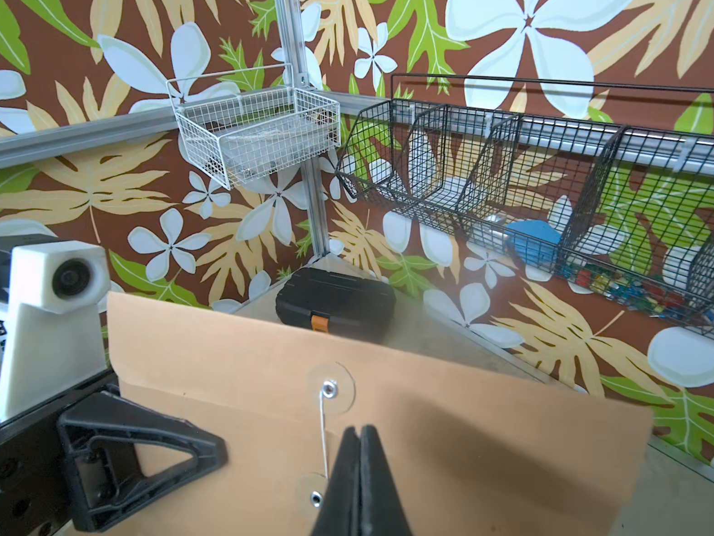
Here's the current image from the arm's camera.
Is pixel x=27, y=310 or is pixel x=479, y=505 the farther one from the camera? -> Pixel x=27, y=310.
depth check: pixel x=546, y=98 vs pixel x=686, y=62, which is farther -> Pixel x=546, y=98.
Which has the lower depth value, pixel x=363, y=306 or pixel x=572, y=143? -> Pixel x=572, y=143.
